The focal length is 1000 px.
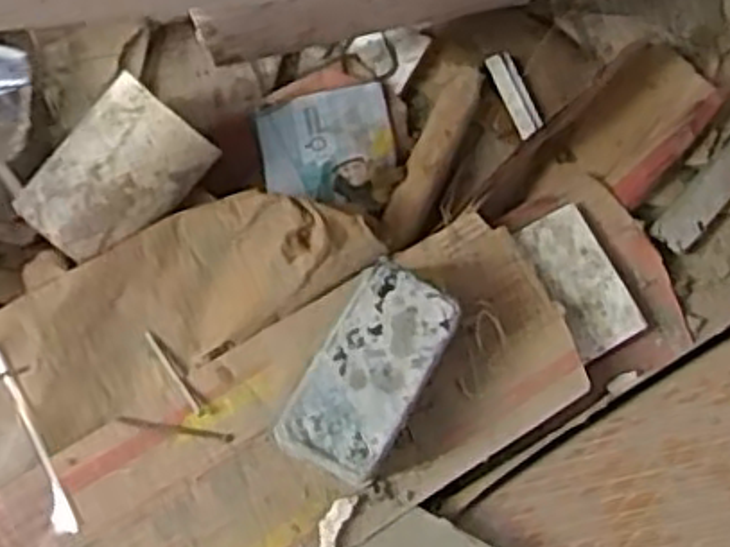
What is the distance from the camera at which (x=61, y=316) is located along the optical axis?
0.703m

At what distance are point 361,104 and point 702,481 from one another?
39.2 cm

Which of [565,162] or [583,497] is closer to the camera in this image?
[583,497]

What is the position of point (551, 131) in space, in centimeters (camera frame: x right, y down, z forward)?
(14.6, -11.1, 78.1)

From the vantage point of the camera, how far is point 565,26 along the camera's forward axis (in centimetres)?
83.1

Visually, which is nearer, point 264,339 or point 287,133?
point 264,339

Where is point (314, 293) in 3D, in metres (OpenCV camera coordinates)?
(-0.035, 0.014, 0.713)

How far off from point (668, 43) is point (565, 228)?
201 mm

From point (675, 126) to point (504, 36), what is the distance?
15.7 centimetres

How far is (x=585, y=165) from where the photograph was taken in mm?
783

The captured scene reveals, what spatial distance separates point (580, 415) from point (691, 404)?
0.291 ft

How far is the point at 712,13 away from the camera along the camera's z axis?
0.850 m

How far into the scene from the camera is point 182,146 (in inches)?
28.25

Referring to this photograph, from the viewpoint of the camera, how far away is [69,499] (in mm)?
670

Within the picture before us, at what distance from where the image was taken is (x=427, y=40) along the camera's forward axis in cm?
80.8

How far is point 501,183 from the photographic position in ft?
2.468

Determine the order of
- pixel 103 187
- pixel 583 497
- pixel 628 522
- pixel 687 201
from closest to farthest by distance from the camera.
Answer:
1. pixel 628 522
2. pixel 583 497
3. pixel 103 187
4. pixel 687 201

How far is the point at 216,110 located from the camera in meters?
0.805

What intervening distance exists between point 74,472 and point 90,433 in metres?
0.030

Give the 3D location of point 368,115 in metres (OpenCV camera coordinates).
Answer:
(0.003, -0.123, 0.788)

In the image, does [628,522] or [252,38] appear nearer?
[628,522]

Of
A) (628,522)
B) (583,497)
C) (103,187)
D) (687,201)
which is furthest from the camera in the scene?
(687,201)

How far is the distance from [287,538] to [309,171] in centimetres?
28.0
